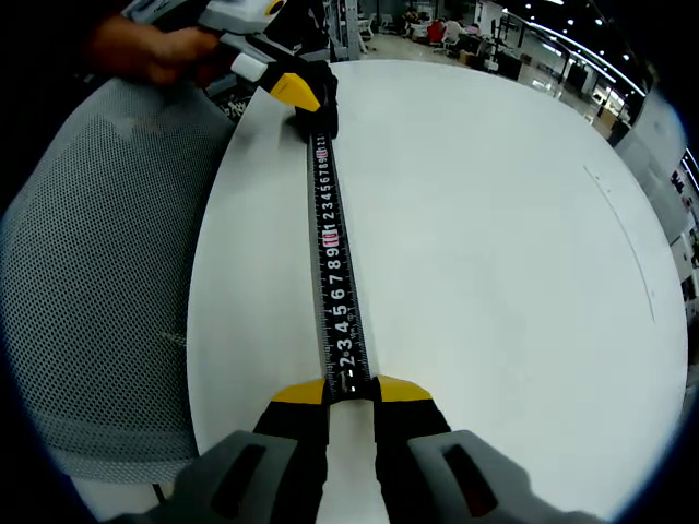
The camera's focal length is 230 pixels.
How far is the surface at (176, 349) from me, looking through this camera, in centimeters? 14.5 centimeters
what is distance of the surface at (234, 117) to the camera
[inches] 30.0 inches
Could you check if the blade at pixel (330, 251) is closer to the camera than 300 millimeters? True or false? true
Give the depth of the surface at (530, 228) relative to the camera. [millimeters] 168 millimeters
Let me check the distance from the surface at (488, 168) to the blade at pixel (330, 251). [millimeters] 195 millimeters
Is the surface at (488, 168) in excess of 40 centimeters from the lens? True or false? false
